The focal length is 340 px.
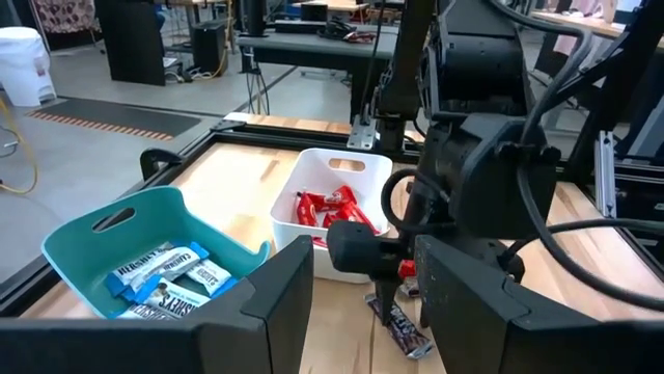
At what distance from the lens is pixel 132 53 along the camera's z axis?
3.626m

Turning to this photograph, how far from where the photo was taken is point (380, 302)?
33.3 centimetres

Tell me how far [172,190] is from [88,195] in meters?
2.031

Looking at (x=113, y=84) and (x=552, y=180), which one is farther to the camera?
(x=113, y=84)

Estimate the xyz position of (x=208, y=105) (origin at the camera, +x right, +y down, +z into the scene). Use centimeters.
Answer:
(-127.4, -84.9, 336.4)

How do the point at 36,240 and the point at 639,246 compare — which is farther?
the point at 36,240

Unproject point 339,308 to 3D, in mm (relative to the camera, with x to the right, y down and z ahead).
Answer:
(5, 130, 369)

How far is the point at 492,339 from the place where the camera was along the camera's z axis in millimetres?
63

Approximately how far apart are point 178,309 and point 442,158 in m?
0.292

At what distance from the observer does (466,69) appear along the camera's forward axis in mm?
249

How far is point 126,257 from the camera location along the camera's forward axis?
395 mm

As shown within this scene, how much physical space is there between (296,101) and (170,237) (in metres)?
3.262

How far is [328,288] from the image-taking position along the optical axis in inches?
15.42

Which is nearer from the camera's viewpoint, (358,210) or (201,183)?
(358,210)

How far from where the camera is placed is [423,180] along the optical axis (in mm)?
286

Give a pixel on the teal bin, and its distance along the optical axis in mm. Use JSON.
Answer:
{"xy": [113, 235], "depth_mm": 380}

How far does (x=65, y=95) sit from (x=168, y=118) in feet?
4.402

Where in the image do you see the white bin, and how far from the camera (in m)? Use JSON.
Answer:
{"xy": [348, 166], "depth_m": 0.540}

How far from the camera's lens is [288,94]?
12.196ft
